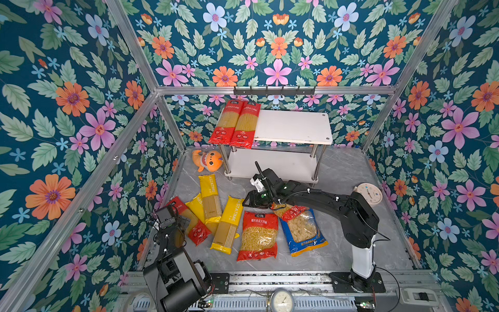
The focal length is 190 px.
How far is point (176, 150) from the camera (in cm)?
123.4
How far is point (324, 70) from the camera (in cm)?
88.2
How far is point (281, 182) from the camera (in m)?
0.718
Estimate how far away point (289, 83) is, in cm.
94.2
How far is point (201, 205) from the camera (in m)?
0.961
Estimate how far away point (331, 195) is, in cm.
56.1
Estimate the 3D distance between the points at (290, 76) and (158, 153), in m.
0.798
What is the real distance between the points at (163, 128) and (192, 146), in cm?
24.4
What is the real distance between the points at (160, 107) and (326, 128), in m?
0.854
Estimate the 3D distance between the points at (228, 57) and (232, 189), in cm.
64.1
